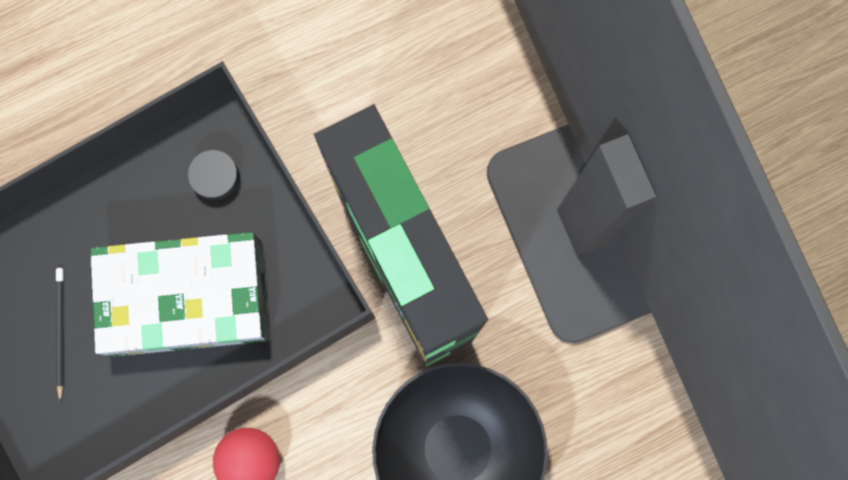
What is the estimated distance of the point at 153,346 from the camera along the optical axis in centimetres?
100.9

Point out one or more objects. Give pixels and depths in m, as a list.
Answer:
- cylinder (214, 176): 1.072 m
- ball (246, 456): 0.989 m

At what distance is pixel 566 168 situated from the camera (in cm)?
109.2

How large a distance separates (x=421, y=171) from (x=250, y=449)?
34.1cm

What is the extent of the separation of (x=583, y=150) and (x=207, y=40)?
0.437m

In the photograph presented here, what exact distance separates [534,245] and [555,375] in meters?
0.138

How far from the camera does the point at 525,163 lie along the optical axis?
1.093 m

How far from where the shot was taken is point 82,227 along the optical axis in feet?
3.573

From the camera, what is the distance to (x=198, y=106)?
1106 mm

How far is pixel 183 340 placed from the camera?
39.76 inches

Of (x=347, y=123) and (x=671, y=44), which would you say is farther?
(x=347, y=123)

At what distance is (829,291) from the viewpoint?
1.982 m

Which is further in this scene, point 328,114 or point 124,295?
point 328,114

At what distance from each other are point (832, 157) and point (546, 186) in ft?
3.809

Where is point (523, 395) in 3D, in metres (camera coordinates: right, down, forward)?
(0.097, 0.152, 1.001)

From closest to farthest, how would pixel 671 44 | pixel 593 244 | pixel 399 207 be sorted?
pixel 671 44
pixel 399 207
pixel 593 244

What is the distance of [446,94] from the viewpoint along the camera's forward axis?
1116 millimetres

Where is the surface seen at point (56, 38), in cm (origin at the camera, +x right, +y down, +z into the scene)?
(-40.5, -22.2, 112.7)
